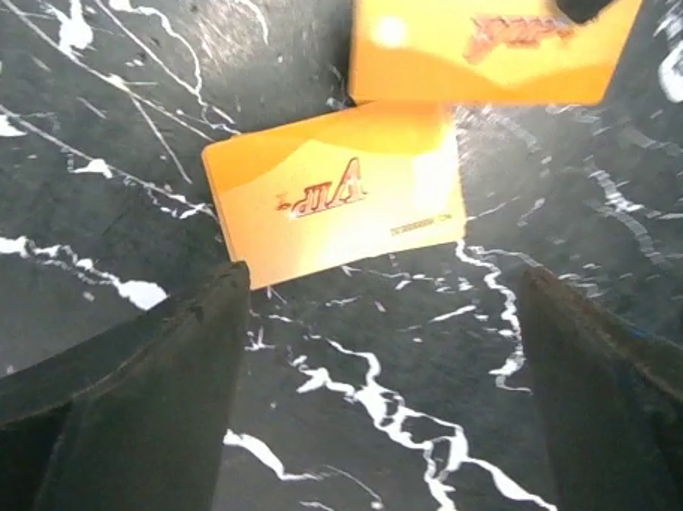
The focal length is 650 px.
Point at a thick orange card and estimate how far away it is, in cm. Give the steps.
Location: (334, 184)
Endpoints: (220, 218), (457, 161)
Size in the image = sqrt((457 - 220)^2 + (218 - 161)^2) = 244 px
Physical size: about 8.9 cm
Distance = focal length * physical size / size in the image = 650 * 8.9 / 244 = 23.7 cm
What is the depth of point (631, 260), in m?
0.282
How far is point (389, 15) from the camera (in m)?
0.183
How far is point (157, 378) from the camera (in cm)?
9.2
